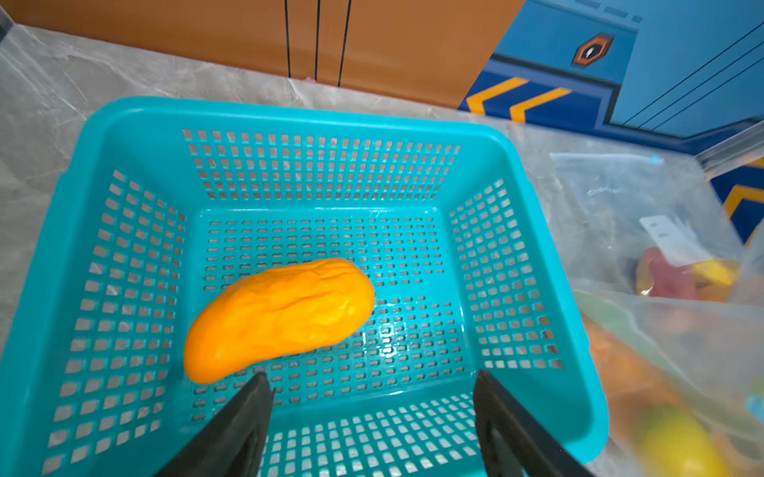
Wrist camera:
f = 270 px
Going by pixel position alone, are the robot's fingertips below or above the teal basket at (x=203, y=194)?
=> Below.
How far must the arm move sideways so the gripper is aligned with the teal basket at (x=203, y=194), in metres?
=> Left: 0.167 m.
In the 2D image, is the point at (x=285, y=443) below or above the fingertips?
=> Below.
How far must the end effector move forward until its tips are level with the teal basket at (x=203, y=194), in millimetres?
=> 188 mm.
